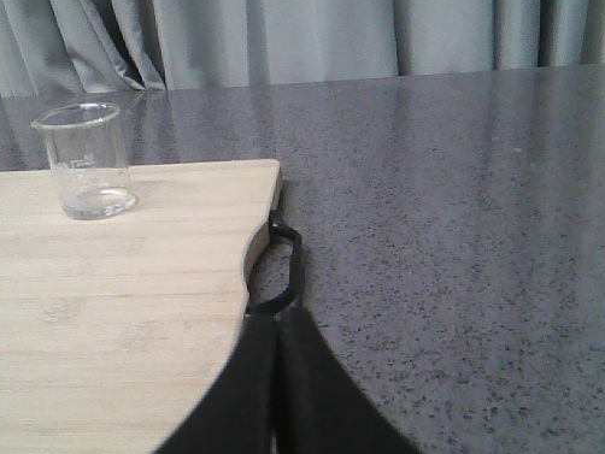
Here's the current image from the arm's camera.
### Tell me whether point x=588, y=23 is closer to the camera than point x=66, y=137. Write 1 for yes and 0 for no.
0

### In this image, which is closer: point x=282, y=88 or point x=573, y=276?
Point x=573, y=276.

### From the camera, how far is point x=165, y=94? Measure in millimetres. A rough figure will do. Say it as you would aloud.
Seven hundred twenty-nine millimetres.

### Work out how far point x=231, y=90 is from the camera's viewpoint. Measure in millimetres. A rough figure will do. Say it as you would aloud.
Seven hundred twenty-three millimetres.

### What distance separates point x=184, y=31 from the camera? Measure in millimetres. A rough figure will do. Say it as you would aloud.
Seven hundred twenty-one millimetres.

